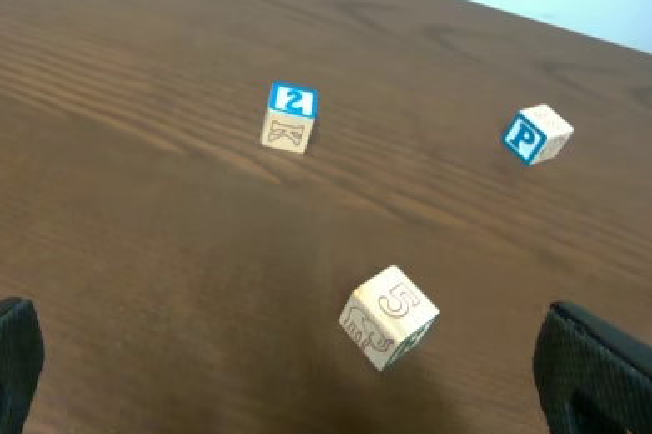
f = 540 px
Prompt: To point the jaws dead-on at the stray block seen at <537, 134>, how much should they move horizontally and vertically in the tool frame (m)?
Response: You'd move 0.176 m right and 0.091 m down.

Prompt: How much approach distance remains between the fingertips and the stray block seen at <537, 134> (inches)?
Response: 10.5 in forward.

